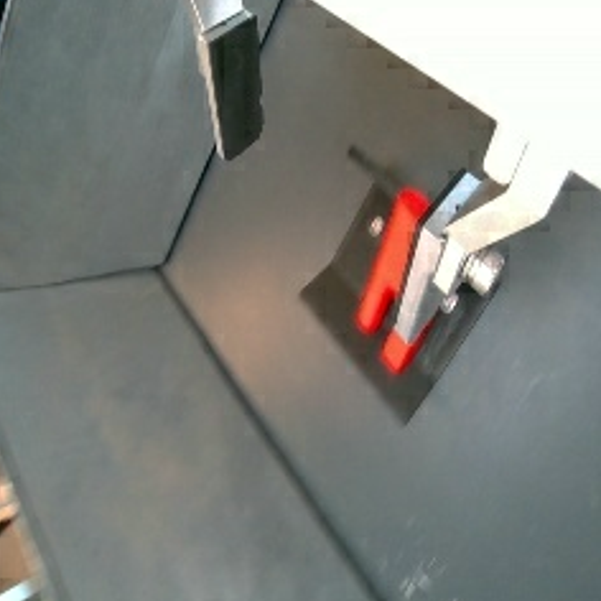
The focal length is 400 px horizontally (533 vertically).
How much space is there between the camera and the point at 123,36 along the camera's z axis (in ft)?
1.245

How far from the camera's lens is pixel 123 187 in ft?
1.424

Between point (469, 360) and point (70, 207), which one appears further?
point (70, 207)

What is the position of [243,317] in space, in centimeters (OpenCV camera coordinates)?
(-6.1, 1.3, 42.3)

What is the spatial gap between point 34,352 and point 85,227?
11.6 cm

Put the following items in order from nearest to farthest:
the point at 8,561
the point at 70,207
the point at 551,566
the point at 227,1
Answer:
the point at 227,1 < the point at 551,566 < the point at 70,207 < the point at 8,561

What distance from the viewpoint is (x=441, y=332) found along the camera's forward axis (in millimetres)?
319

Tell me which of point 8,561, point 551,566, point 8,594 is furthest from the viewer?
point 8,561

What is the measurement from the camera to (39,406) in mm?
405

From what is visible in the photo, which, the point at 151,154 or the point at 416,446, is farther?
the point at 151,154

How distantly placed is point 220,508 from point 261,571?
5.7 cm

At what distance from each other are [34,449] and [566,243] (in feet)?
1.593

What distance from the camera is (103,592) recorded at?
34.3 centimetres

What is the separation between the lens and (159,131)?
416mm

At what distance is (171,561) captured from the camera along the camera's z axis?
1.163ft

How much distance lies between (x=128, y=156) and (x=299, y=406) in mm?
269

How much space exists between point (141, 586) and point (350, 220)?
0.305 m

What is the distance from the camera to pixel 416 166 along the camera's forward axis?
333mm

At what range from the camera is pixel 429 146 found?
0.327 m

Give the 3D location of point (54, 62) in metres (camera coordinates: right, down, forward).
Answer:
(-0.241, -0.175, 0.381)

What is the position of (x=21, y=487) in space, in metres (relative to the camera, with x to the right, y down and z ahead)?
(-0.265, 0.133, 0.374)

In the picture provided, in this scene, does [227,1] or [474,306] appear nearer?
[227,1]

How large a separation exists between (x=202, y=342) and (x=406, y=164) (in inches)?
10.14
